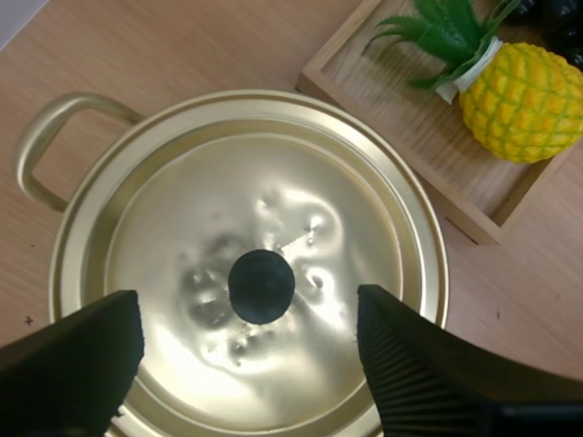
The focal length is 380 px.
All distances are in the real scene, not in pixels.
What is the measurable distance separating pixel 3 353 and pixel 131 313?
0.139 ft

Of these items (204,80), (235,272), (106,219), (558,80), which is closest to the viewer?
(235,272)

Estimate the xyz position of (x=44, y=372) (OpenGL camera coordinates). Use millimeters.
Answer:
(-48, -30, -74)

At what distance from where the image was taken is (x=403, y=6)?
0.809 feet

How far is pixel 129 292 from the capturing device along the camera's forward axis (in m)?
0.117

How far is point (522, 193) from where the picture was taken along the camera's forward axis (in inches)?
9.41

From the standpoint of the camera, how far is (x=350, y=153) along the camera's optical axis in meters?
0.176

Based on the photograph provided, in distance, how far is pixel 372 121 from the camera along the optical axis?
0.227 meters

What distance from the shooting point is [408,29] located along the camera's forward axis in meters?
0.212

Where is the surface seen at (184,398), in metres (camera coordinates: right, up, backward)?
(-0.046, -0.078, -0.165)

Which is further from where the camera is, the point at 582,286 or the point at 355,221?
the point at 582,286

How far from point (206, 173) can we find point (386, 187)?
82mm

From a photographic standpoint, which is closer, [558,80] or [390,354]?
[390,354]

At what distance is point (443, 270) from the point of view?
0.176 m

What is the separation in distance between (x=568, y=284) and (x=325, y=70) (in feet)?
0.727

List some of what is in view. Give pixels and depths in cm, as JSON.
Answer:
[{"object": "lid", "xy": [267, 171], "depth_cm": 17.1}]

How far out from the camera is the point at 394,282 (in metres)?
0.176

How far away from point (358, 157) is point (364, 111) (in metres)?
0.064
